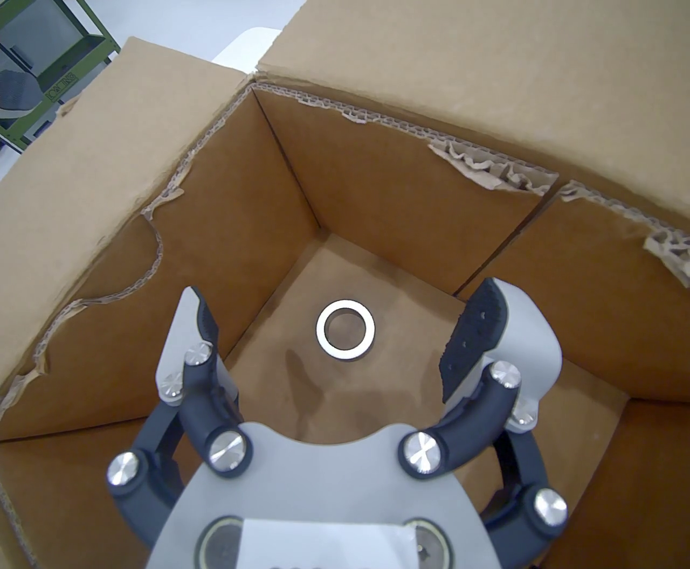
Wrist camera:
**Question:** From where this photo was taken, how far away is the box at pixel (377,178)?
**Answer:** roughly 14.0 cm

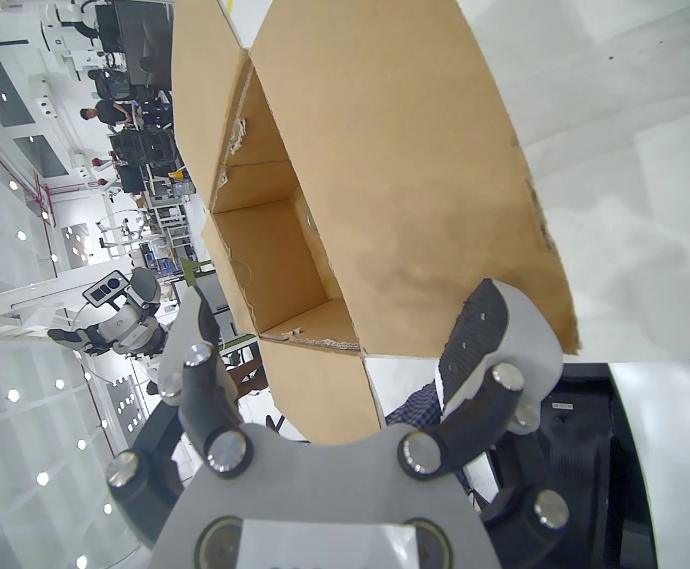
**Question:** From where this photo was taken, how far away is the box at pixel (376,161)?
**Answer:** roughly 13.5 cm

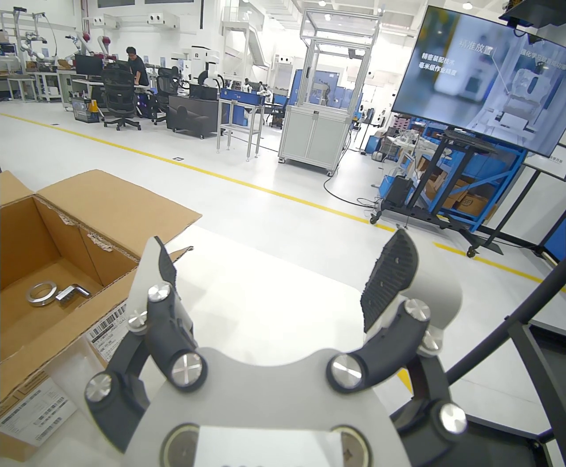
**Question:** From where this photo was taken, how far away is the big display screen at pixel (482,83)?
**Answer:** roughly 153.3 cm

